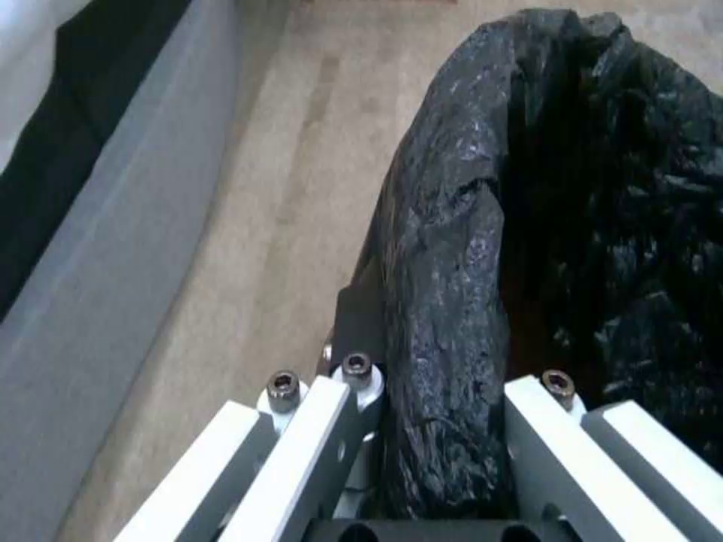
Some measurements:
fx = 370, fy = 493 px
The photo places the point at (219,99) at a depth of 69 cm.
Out of the point at (254,162) and the point at (35,34), the one further from the camera is the point at (254,162).
Of the point at (175,351) and the point at (68,23), the one sitting further away is the point at (175,351).
Along the camera's viewing axis, the point at (298,147) is 72 cm out.
The point at (195,196) lies at roughly 60 cm from the camera.
The real-world distance between the point at (254,162) and the point at (68,23) is approximately 35 cm.
